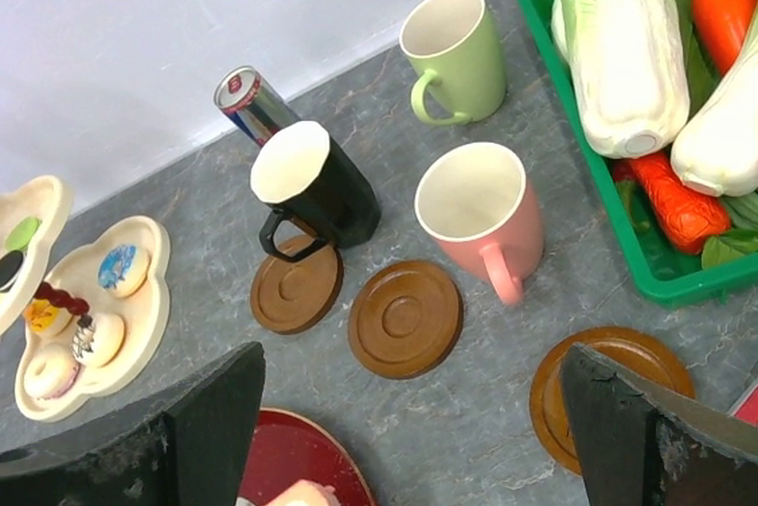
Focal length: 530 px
Shifting the gripper to the camera's left: is that moving closer to the black mug? Format: JSON
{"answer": "yes"}

From the camera's view, which side of the black mug, right or left, is nearer to the gripper? Format: JSON
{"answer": "right"}

